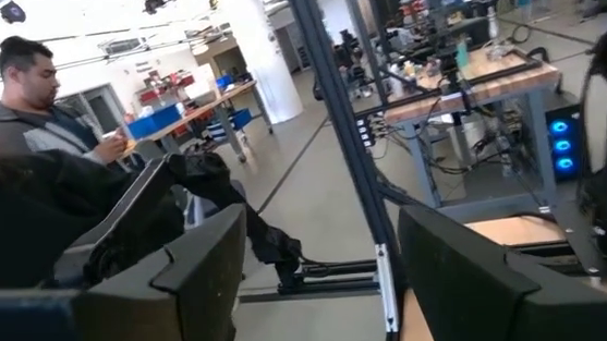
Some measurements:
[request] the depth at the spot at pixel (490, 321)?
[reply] Approx. 0.07 meters.
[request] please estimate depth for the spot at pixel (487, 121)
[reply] Approx. 2.81 meters.
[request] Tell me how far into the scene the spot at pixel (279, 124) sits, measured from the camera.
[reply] Approx. 6.21 meters.
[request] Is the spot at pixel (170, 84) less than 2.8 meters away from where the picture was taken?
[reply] No.
